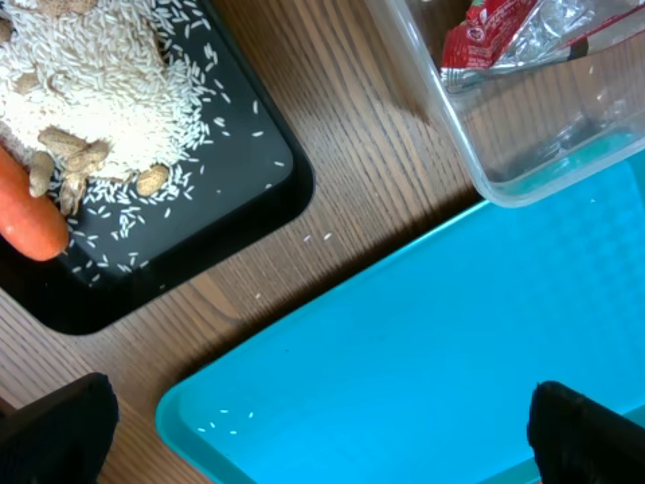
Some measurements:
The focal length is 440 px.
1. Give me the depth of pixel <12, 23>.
about 218 mm
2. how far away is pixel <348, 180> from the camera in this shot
about 282 mm
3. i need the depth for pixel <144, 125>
about 245 mm
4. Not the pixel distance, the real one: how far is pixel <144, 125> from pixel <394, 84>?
about 146 mm
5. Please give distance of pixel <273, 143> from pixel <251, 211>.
about 46 mm
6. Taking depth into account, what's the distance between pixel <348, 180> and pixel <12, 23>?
about 197 mm
